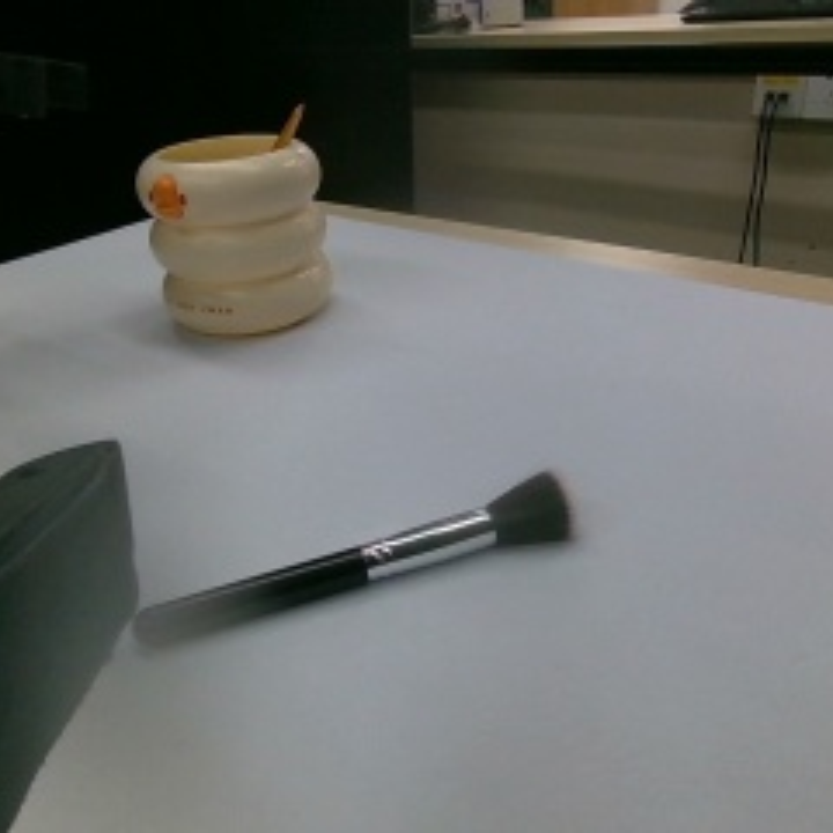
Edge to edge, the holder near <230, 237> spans 0.09 m.
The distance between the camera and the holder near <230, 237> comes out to 0.40 m.
